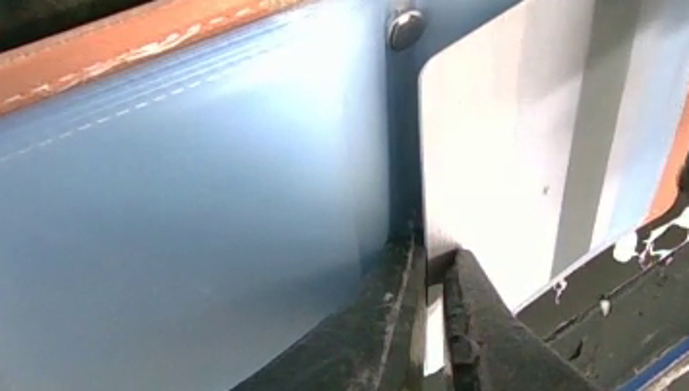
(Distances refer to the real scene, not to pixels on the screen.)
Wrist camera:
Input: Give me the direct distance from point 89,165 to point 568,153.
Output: 3.5 inches
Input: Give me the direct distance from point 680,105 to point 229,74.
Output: 4.3 inches
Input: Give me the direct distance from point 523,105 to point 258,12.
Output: 2.1 inches
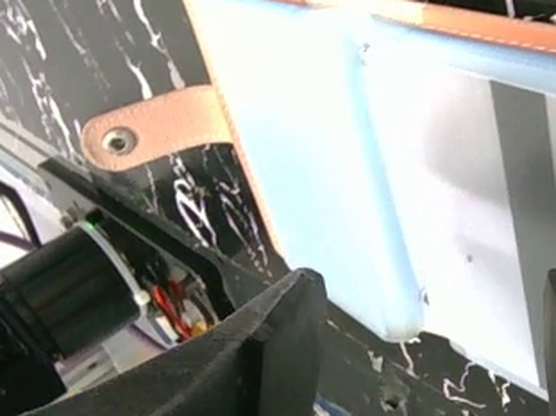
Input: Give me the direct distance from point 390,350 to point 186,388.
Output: 7.3 inches
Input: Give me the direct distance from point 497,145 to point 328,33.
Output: 2.0 inches
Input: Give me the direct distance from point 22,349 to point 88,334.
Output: 1.5 inches
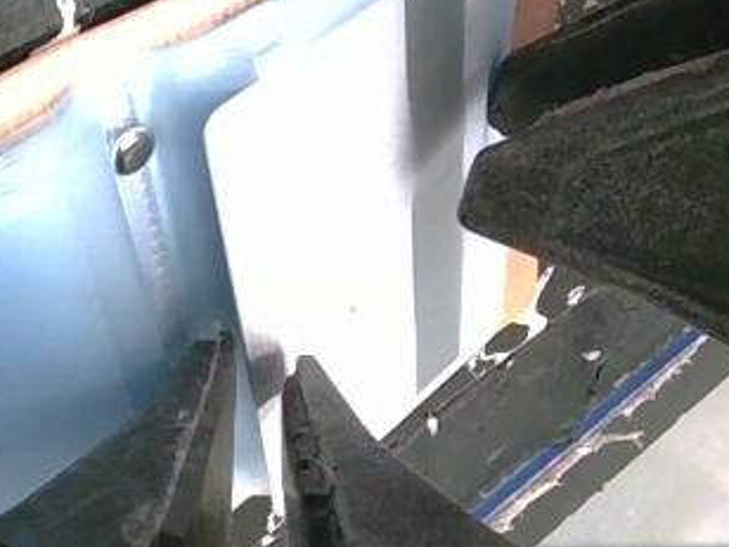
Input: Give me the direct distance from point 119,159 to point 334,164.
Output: 1.5 inches
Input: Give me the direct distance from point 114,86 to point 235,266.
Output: 1.4 inches
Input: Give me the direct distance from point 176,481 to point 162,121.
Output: 1.9 inches
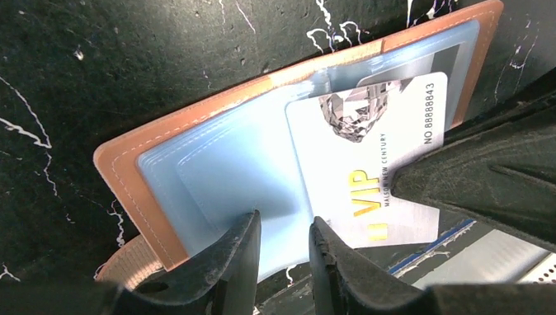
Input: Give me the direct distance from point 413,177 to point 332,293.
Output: 2.9 inches
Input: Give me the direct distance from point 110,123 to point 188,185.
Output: 1.2 inches
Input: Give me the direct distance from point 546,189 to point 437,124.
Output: 1.8 inches
